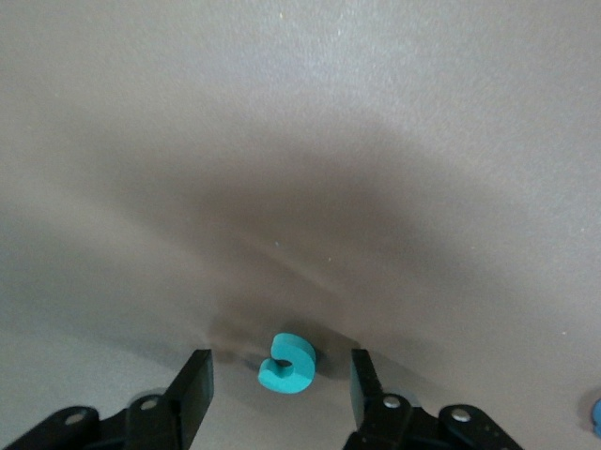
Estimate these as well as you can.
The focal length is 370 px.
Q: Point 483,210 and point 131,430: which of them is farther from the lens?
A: point 483,210
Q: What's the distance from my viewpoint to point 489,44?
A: roughly 11.6 centimetres
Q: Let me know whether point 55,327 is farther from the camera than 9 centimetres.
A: yes
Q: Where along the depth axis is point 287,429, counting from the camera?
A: roughly 16.9 centimetres
